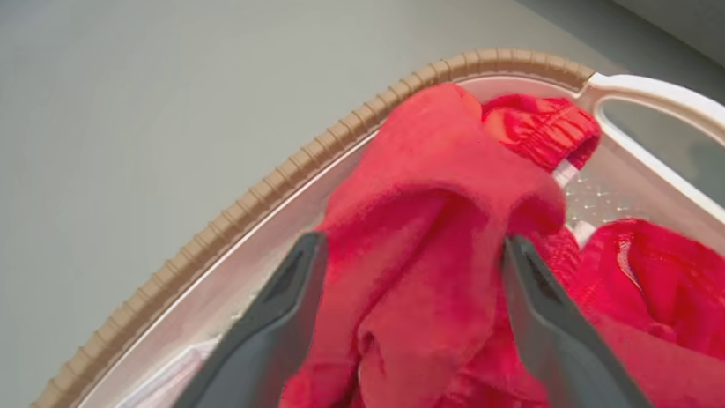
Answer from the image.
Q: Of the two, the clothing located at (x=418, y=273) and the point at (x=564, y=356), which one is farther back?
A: The clothing located at (x=418, y=273)
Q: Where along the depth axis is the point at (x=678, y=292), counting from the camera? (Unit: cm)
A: ~18.8 centimeters
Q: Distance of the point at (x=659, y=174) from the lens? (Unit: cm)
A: ~18.1 centimeters
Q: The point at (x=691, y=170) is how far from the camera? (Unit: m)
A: ~0.326 meters
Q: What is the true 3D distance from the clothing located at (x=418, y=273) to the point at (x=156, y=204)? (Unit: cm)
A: ~28.0 centimeters
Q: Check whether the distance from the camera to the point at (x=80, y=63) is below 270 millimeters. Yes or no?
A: No
